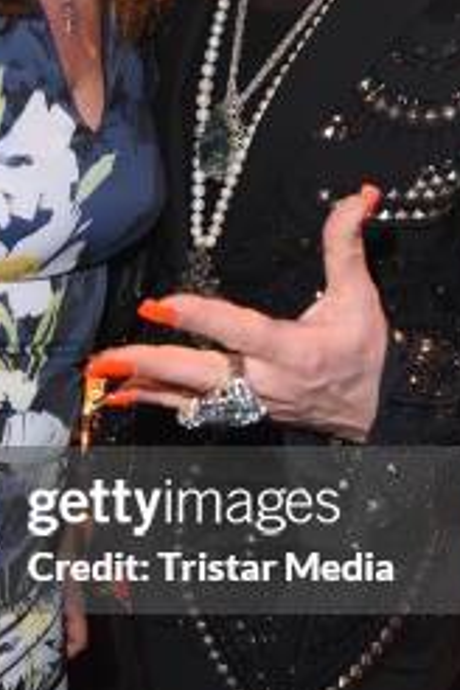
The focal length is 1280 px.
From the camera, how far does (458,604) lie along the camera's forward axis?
1.26 metres

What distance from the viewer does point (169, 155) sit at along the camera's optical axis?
52.2 inches

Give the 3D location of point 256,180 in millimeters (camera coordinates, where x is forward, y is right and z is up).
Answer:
(1248, 26, 161)

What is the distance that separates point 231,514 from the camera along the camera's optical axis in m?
1.26

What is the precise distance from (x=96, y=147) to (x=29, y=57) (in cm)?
11

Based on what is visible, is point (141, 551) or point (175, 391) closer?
point (175, 391)

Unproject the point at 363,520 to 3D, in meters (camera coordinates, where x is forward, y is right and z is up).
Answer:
(1.19, 0.12, -0.16)

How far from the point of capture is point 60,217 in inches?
47.7

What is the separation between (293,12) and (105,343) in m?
0.42

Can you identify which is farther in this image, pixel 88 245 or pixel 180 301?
pixel 88 245

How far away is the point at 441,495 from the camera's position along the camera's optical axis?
3.92ft

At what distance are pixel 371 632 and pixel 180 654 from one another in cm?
19

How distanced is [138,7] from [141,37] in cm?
4

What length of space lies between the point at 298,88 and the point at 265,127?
5cm

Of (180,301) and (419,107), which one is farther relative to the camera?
(419,107)

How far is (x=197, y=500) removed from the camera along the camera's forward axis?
4.18ft

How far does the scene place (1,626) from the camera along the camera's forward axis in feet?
4.47

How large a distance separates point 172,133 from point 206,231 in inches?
5.1

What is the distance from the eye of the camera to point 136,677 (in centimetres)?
133

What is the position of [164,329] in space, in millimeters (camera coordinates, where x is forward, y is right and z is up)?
(1331, -69, 17)

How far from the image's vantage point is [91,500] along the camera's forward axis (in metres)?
1.37
